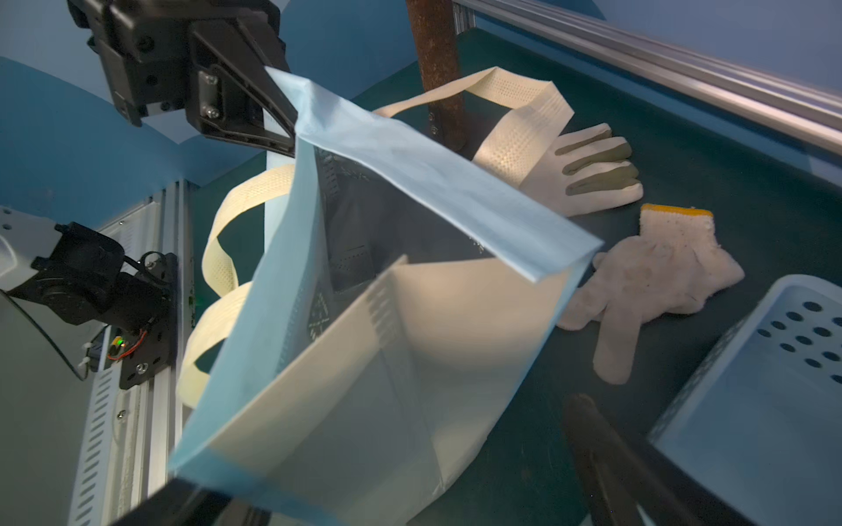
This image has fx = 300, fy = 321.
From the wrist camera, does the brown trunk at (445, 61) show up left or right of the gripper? right
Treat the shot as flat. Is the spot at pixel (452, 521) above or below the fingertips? below
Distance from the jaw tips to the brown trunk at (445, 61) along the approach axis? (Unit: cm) around 36.4 cm
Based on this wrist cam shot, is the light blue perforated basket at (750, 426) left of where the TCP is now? no
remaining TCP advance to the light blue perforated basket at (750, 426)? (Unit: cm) around 8.8 cm
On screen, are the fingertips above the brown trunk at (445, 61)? no
